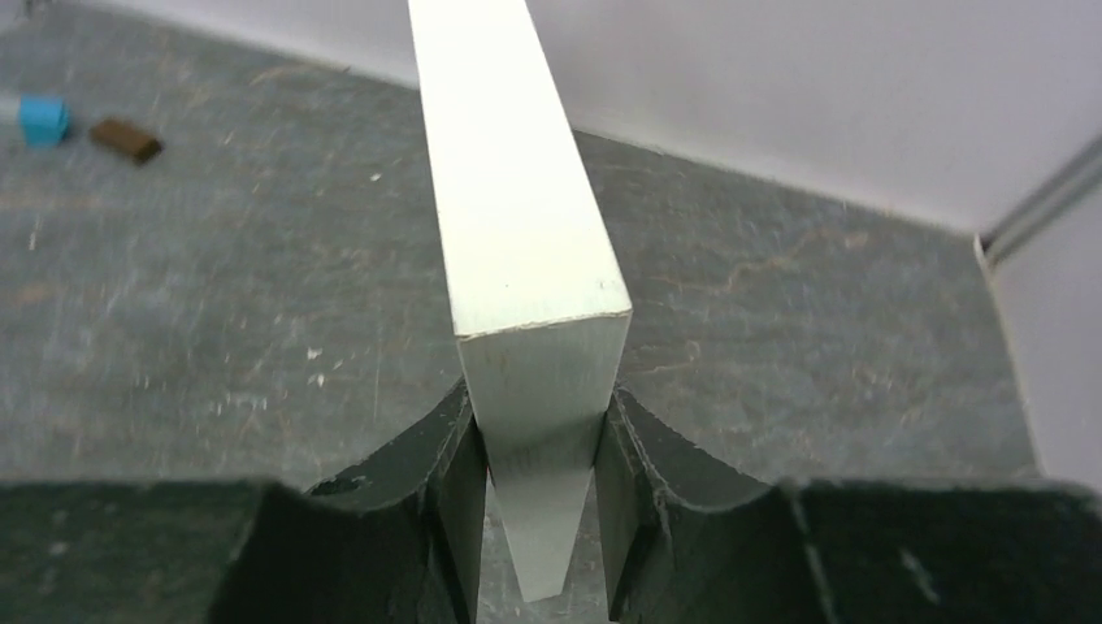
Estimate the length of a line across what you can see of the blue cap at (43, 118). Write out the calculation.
Physical span ≈ 4.4 cm
Opposite edges: (43, 98), (43, 146)
Span in the image = 146 - 98 = 48 px
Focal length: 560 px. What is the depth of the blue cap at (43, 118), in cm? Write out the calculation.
Depth = focal length × physical span / span in the image = 560 × 4.4 / 48 = 51.3 cm
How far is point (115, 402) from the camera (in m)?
0.41
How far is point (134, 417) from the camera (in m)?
0.40
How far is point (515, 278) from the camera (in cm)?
8.9
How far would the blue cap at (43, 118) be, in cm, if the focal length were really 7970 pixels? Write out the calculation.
Depth = focal length × physical span / span in the image = 7970 × 4.4 / 48 = 730.6 cm
